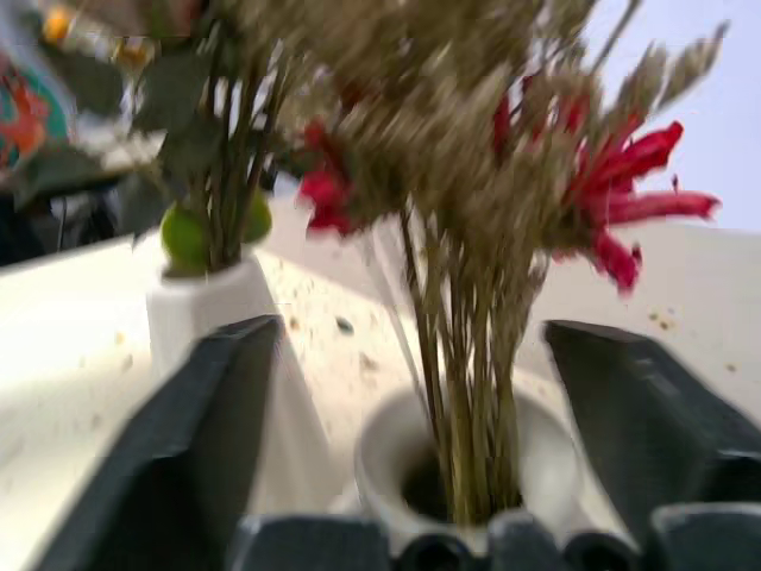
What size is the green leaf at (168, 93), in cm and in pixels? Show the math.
True size: about 2.5 cm
Edges: (156, 129), (183, 52)
Size in the image = sqrt((183 - 156)^2 + (129 - 52)^2) = 82 px
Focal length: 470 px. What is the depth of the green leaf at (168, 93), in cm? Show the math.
Distance = focal length * true size / size in the image = 470 * 2.5 / 82 = 14.3 cm
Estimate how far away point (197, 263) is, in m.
0.178
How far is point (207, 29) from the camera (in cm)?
14.2
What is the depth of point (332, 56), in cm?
8.5
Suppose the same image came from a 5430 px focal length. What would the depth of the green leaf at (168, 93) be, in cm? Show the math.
Distance = focal length * true size / size in the image = 5430 * 2.5 / 82 = 165.5 cm
